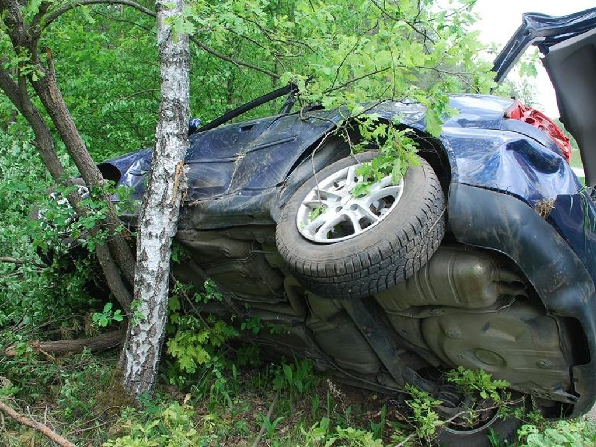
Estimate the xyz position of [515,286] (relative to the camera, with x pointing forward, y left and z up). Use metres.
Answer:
(2.18, -0.93, -0.27)

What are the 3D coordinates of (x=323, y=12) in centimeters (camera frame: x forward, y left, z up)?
(318, -16, 131)

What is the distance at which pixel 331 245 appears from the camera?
2.18 m

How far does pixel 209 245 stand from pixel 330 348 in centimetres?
92

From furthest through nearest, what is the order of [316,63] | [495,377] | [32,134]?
[32,134], [316,63], [495,377]

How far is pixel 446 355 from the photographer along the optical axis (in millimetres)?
2573

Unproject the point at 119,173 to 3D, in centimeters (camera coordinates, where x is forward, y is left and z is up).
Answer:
(380, 131, 37)

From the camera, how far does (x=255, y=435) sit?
10.4ft

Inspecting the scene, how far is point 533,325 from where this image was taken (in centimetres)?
219

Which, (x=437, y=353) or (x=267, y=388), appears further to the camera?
(x=267, y=388)

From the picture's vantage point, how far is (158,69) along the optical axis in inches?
234

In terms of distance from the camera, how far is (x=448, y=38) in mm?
2439

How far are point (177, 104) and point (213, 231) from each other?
2.53ft

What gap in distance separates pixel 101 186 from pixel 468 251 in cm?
216

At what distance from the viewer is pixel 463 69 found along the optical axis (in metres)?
2.67

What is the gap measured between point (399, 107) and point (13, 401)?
112 inches

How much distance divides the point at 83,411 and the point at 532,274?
2.60 meters

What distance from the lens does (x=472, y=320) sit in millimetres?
2311

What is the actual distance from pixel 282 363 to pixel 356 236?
1739 millimetres

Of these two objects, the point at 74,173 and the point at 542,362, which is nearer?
the point at 542,362

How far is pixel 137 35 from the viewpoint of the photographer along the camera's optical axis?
5.99 m

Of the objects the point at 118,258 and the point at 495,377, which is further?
the point at 118,258

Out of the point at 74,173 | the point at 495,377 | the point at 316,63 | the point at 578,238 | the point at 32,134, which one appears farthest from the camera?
the point at 74,173
